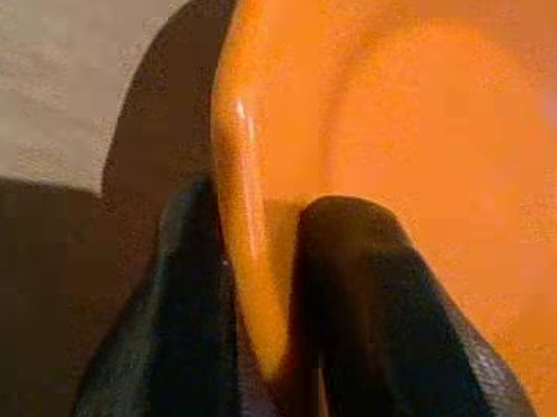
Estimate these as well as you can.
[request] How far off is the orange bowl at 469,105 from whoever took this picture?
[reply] 14.6 centimetres.
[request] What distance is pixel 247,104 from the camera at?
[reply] 7.6 centimetres.
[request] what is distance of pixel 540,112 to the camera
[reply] 15.8 centimetres.
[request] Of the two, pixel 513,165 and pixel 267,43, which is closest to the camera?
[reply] Pixel 267,43.
